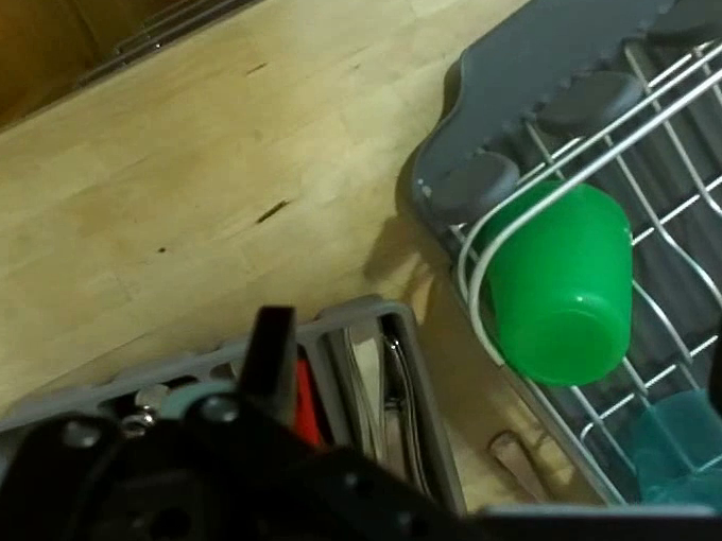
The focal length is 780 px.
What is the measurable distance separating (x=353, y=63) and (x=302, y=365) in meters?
0.17

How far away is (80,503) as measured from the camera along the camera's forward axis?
0.09 metres

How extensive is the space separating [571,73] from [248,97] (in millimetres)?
172

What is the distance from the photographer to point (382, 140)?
43.9cm

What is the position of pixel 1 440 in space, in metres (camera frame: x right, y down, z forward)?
(-0.203, 0.096, 0.440)

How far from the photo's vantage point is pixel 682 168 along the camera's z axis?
42.3 cm

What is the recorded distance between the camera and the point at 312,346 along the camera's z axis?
434 millimetres

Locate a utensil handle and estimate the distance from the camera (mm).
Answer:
[515,463], 520 mm

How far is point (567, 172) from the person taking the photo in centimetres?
40.7

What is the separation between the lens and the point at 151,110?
414 mm

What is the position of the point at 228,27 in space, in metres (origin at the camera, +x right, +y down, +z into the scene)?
(-0.069, -0.127, 0.403)

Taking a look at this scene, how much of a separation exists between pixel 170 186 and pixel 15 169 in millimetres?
81

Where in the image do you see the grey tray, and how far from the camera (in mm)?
(370, 302), 450 mm

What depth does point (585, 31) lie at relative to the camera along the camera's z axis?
0.41 meters

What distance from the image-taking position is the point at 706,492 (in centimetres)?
43.3

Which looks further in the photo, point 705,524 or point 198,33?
point 198,33

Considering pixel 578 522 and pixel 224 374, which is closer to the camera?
pixel 578 522

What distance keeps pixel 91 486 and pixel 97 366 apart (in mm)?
390

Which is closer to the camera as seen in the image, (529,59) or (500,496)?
(529,59)
